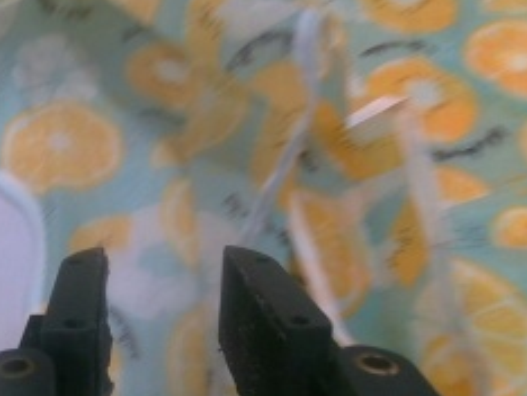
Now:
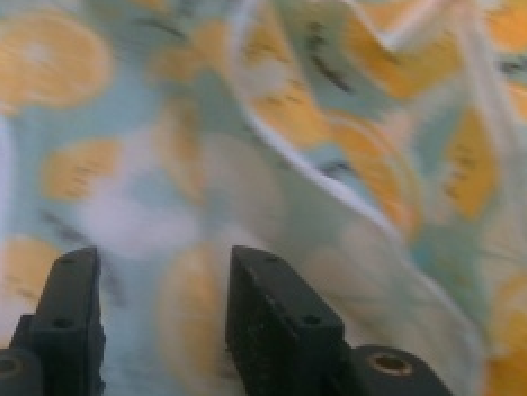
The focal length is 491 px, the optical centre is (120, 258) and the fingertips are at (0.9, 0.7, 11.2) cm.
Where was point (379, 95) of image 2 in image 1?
[339, 175]
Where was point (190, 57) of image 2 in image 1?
[188, 142]
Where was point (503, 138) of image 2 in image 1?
[437, 219]
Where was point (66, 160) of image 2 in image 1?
[87, 235]
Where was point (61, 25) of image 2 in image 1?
[79, 116]
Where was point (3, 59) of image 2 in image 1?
[30, 145]
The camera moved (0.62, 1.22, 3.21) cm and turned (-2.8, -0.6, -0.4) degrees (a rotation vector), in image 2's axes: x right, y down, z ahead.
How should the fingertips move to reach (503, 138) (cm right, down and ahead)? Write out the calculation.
Match in image 1: (437, 219)
Lens distortion: small
With the camera's turn undone = (437, 219) rotated by (2.8, 0.6, 0.4) degrees = (446, 197)
Shift in y = 197 − 138 = 59 px
Pixels from centre = 197 − 258 = -61 px
Depth = (focal length × move down − pixels from centre × move ahead) ÷ shift = (491 × 1.22 − (-61) × 3.21) ÷ 59 = (599.02 − (-195.81)) ÷ 59 = 794.83 ÷ 59 = 13.5 cm
Right of the camera = (x − centre x) × depth ÷ focal length = (503 − 120) × 13.5 ÷ 491 = 10.5 cm
Down from the camera = (y − centre y) × depth ÷ focal length = (138 − 258) × 13.5 ÷ 491 = -3.3 cm
Offset = (right, down, depth) − fingertips = (10.5, -3.3, 13.5) − (0.9, 0.7, 11.2) = (9.6, -4.0, 2.3) cm
If I closed now, would that point be between the fingertips? no
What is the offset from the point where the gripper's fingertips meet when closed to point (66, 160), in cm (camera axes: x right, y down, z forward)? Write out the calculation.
Match in image 1: (87, 235)
Lens distortion: small
With the camera's turn undone = (87, 235) rotated by (2.8, 0.6, 0.4) degrees = (92, 211)
Shift in y = 211 − 160 = 51 px
Pixels from centre = 211 − 258 = -47 px
Depth = (focal length × move down − pixels from centre × move ahead) ÷ shift = (491 × 1.22 − (-47) × 3.21) ÷ 51 = (599.02 − (-150.87)) ÷ 51 = 749.89 ÷ 51 = 14.7 cm
Right of the camera = (x − centre x) × depth ÷ focal length = (66 − 120) × 14.7 ÷ 491 = -1.6 cm
Down from the camera = (y − centre y) × depth ÷ focal length = (160 − 258) × 14.7 ÷ 491 = -2.9 cm
Offset = (right, down, depth) − fingertips = (-1.6, -2.9, 14.7) − (0.9, 0.7, 11.2) = (-2.5, -3.6, 3.5) cm
If I closed now, would that point be between the fingertips? no
